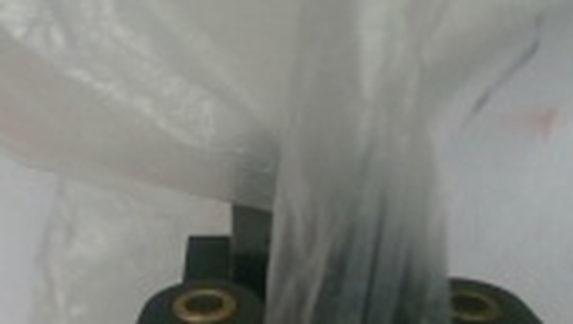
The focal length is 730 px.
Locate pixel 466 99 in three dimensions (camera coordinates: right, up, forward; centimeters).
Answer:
(3.9, 1.3, 16.3)

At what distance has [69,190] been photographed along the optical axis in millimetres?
180

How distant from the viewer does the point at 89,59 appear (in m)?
0.152

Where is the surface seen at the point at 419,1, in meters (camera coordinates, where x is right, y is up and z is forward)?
(0.028, 0.034, 0.164)

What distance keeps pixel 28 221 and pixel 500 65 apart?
0.387ft

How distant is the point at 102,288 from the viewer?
0.541 ft

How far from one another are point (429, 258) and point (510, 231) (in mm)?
69

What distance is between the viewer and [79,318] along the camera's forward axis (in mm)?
163

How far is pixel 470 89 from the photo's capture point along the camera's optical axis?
6.48 inches

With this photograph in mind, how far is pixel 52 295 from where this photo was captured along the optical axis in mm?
168

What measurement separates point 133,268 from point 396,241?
0.093 m

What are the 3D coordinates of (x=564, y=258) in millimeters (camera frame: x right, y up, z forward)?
(53, -19, 141)

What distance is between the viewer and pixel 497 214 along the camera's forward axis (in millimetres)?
149

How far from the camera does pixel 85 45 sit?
0.152 meters

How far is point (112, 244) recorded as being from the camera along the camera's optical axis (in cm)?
17.0
